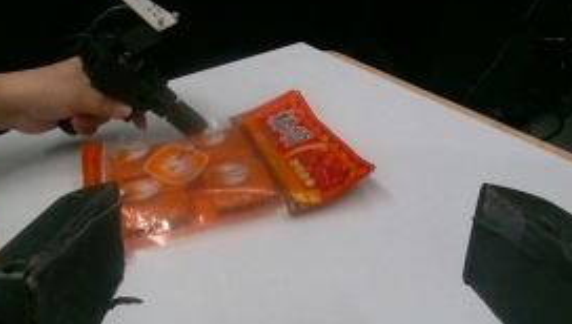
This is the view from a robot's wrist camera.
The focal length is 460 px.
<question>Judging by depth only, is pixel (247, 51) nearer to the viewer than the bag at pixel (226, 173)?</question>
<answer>Nope</answer>
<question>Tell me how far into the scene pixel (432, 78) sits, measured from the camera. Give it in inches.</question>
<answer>The camera is 64.7 in from pixel (432, 78).</answer>
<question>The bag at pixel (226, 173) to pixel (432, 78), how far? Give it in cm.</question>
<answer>That's roughly 137.0 cm.</answer>
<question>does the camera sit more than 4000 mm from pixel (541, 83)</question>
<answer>Nope</answer>
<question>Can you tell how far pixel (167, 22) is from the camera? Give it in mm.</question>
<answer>Close to 421 mm.</answer>
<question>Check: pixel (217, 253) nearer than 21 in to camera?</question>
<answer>Yep</answer>
